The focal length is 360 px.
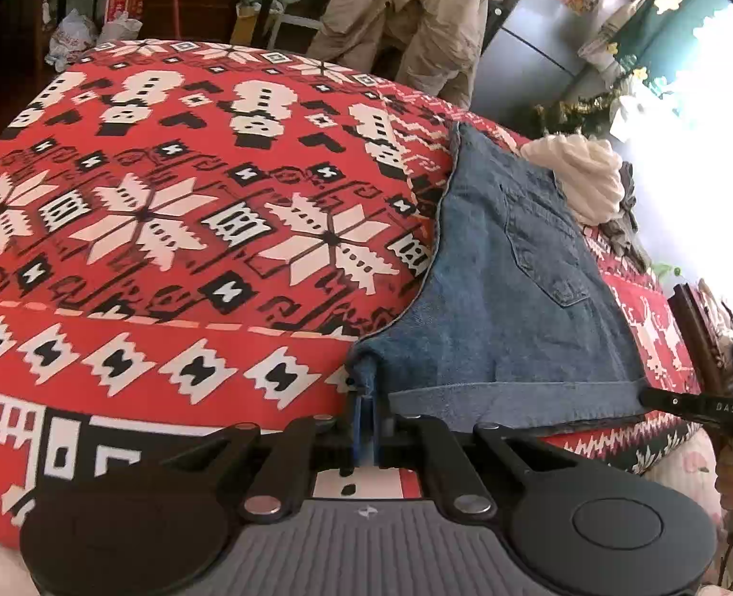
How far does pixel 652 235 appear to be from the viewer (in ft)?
3.430

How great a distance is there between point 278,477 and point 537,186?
0.426 metres

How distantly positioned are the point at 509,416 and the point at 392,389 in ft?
0.257

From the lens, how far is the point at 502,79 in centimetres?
137.4

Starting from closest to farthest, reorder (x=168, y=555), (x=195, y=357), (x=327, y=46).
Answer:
(x=168, y=555), (x=195, y=357), (x=327, y=46)

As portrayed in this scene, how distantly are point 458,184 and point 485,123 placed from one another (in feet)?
1.015

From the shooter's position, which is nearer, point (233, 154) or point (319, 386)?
point (319, 386)

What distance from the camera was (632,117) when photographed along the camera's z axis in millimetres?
1039

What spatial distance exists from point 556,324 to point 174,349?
0.284 metres

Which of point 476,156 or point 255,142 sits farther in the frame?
point 476,156

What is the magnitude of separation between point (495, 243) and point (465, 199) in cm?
4.6

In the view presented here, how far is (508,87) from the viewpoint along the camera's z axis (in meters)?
1.410

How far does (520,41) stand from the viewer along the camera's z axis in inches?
47.09

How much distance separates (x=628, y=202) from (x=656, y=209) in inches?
35.90

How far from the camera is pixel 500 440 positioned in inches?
3.26

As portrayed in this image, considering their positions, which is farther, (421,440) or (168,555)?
(421,440)

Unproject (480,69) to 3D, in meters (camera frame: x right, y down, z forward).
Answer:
(0.524, -1.068, 1.346)

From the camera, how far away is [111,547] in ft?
0.119

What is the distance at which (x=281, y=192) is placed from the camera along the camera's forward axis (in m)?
0.251

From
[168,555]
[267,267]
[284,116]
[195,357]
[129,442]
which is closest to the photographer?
[168,555]

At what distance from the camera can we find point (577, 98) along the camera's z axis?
4.324 feet

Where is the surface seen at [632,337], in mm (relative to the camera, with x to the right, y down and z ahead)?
(284, 38, 302)

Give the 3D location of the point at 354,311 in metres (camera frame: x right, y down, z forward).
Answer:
(-0.007, 0.008, 0.218)
